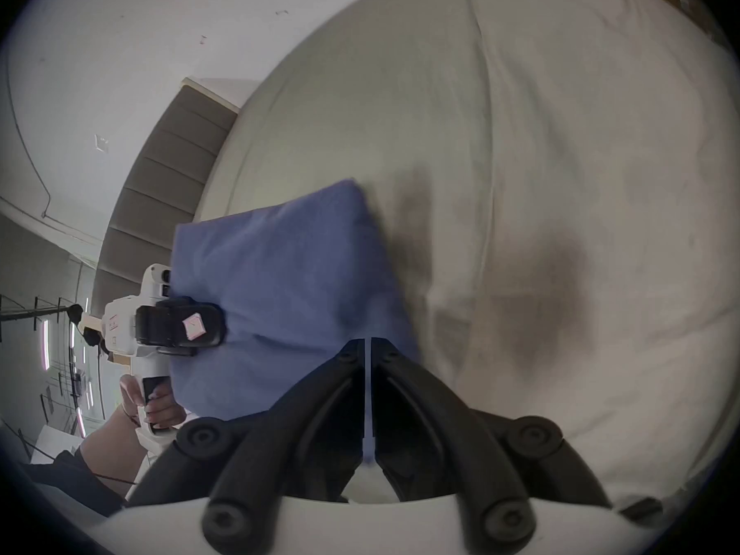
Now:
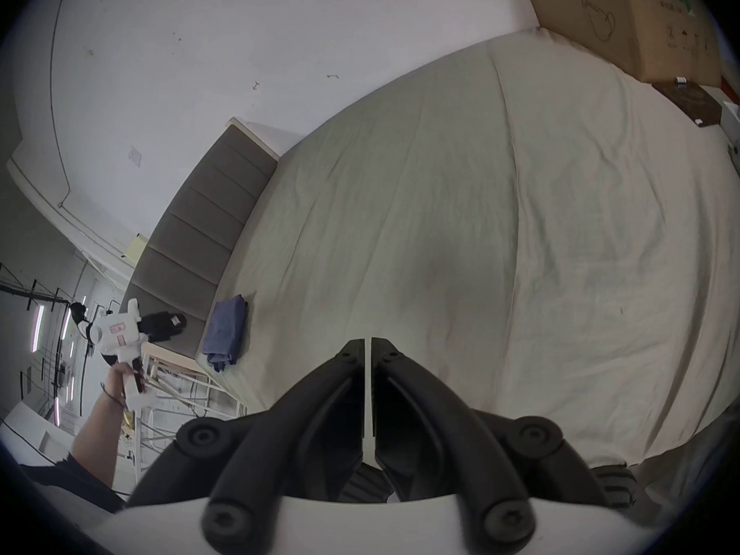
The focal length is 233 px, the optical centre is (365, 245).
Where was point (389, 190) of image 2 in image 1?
[319, 102]
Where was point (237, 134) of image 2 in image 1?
[191, 94]
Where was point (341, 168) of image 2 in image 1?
[281, 98]
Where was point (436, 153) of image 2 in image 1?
[377, 48]
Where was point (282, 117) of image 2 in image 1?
[235, 67]
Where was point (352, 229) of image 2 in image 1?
[278, 158]
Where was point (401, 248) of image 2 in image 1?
[320, 166]
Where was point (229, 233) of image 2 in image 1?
[190, 197]
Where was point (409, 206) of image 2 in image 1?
[337, 111]
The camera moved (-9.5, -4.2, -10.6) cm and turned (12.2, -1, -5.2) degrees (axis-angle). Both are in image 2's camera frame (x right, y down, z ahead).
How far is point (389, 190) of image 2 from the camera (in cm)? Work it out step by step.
Same point in image 1: (319, 102)
Lens distortion: too large to triangulate
Depth by eye: about 45.4 cm
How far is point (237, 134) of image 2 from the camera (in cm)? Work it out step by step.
Same point in image 1: (191, 94)
Lens distortion: too large to triangulate
Depth by eye: about 106.0 cm
